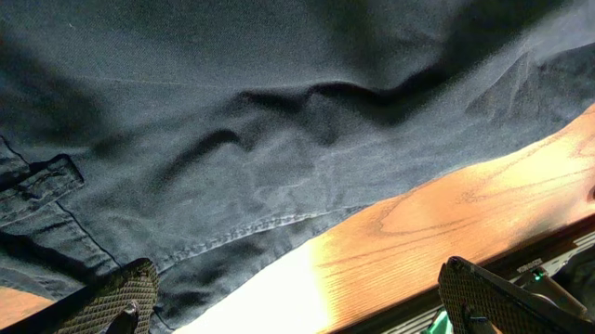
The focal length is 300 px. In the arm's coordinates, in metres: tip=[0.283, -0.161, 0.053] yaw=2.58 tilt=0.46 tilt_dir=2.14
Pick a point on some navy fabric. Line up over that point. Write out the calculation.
Navy fabric: at (260, 121)
Spot straight below the gripper: (245, 168)
Error right in the image ≈ 0.009 m
Error up in the image ≈ 0.023 m
Image right, in the arm's axes = (cos(yaw), sin(yaw)) = (cos(2.58), sin(2.58)) = (-0.846, 0.533)
Image up, in the arm's axes = (-sin(yaw), cos(yaw)) = (-0.533, -0.846)
Move = error right * image right + error up * image up = 0.009 * (-0.846, 0.533) + 0.023 * (-0.533, -0.846) = (-0.020, -0.015) m
Goal = tip + move = (0.283, -0.161) + (-0.020, -0.015) = (0.263, -0.176) m
Distance to move = sqrt((-0.020)^2 + (-0.015)^2) = 0.025 m
Already lined up (within 0.02 m)? 0.025 >= 0.02, so no
